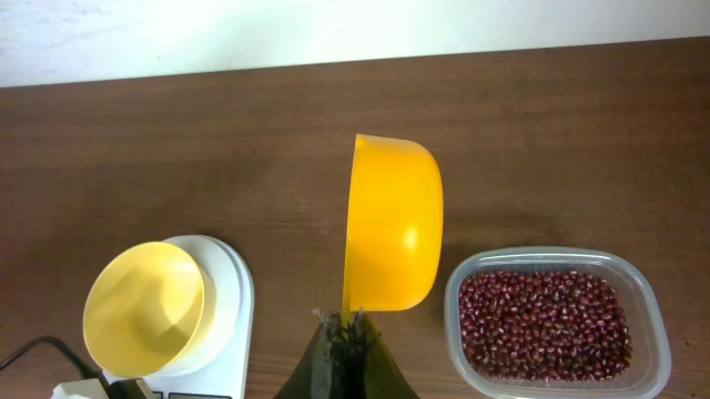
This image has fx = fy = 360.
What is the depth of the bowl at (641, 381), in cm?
27.2
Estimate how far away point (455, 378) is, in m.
0.344
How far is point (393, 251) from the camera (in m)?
0.105
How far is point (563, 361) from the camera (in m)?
0.300
